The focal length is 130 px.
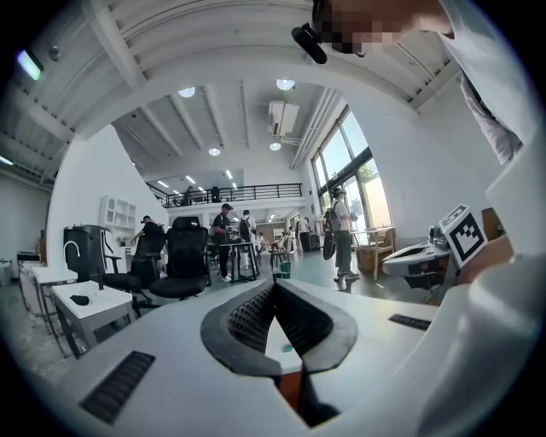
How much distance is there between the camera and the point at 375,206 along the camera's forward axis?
2.958 m

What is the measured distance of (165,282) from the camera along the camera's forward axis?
3.235ft

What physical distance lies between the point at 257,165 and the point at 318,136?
11.999 ft

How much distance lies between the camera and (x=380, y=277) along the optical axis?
5.437ft

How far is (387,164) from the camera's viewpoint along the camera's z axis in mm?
2076

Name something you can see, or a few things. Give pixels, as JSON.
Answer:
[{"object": "sink", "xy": [282, 354]}]

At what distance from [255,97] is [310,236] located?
6.472 m

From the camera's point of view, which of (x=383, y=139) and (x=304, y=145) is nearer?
(x=383, y=139)

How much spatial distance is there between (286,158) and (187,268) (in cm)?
742.7

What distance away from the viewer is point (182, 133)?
5099mm

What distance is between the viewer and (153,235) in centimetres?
142.3

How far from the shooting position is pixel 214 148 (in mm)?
5194

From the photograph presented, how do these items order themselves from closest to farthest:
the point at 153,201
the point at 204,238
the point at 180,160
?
1. the point at 204,238
2. the point at 153,201
3. the point at 180,160

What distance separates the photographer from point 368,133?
236.9cm

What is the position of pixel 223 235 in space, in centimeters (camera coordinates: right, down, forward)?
(-105.4, 38.0, 263.1)

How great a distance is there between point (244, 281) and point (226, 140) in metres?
6.989

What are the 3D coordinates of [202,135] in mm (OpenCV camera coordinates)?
(-3697, -4349, 5652)

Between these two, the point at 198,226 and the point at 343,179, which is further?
the point at 343,179
